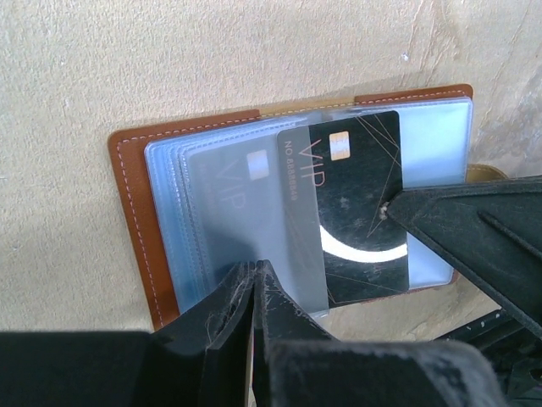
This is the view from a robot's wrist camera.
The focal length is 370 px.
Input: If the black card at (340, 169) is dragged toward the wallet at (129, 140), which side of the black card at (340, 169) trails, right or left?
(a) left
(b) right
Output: (b) right
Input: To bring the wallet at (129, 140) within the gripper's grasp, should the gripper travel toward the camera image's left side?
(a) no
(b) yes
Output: (b) yes
